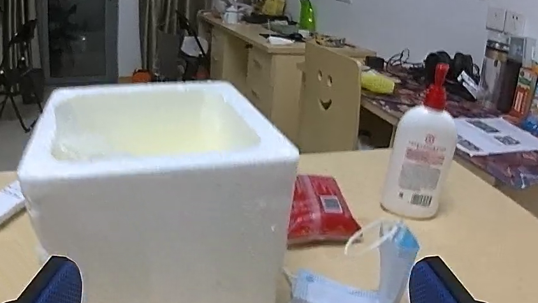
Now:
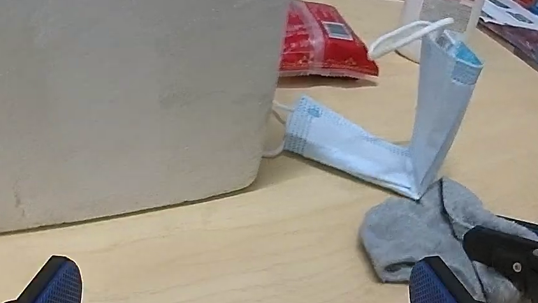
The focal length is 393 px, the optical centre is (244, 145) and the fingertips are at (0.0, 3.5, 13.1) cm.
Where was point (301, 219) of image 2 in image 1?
out of view
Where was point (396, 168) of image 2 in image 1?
out of view
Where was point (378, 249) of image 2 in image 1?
out of view
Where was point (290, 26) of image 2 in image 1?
[296, 202]
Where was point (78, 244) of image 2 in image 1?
out of view
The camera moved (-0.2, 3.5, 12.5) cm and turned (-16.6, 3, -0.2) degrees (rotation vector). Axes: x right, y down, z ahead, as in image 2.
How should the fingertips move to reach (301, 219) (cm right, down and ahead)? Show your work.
Match in image 1: out of view, so can't triangulate
Estimated depth ≈ 20.0 cm
Right of the camera = (x - centre x) · depth / focal length = (301 - 244) · 20.0 / 393 = 2.9 cm
Down from the camera = (y - centre y) · depth / focal length = (219 - 145) · 20.0 / 393 = 3.8 cm
From the fingertips = (right, down, depth) - fingertips = (2.9, 3.8, 20.0) - (0.0, 3.5, 13.1) = (2.9, 0.3, 6.9) cm
Is that point where the fingertips would close? no
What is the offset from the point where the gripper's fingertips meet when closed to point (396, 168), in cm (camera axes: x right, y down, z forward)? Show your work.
Match in image 1: out of view, so can't triangulate
Estimated depth ≈ 22.3 cm
Right of the camera ≈ 9.1 cm
Down from the camera ≈ 1.4 cm
From the fingertips = (right, down, depth) - fingertips = (9.1, 1.4, 22.3) - (0.0, 3.5, 13.1) = (9.1, -2.1, 9.2) cm
Is that point where the fingertips would close? no
